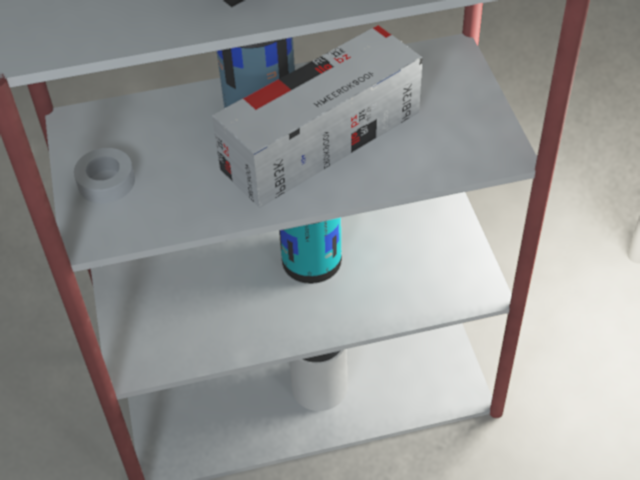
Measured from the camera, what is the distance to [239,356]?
3.658ft

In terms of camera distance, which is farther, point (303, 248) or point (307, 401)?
point (307, 401)

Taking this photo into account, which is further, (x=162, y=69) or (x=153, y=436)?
(x=162, y=69)

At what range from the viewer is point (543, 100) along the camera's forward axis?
1694 millimetres

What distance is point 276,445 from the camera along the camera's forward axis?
4.235 ft

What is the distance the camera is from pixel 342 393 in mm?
1317

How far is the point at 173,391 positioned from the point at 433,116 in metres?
0.545

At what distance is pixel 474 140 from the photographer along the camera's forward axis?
3.300 feet

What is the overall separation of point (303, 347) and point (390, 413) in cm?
24.6

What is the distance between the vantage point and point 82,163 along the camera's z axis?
0.975 meters

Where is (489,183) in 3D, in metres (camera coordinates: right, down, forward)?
(0.160, -0.053, 0.973)

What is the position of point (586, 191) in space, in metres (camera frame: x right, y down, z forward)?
(0.404, -0.074, 1.562)

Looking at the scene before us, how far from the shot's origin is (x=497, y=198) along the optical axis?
155.8 cm

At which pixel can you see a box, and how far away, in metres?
[317,114], 0.930 metres

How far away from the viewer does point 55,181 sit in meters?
0.987

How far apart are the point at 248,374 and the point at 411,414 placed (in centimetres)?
22.1

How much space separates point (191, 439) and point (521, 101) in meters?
0.793

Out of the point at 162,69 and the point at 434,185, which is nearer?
the point at 434,185
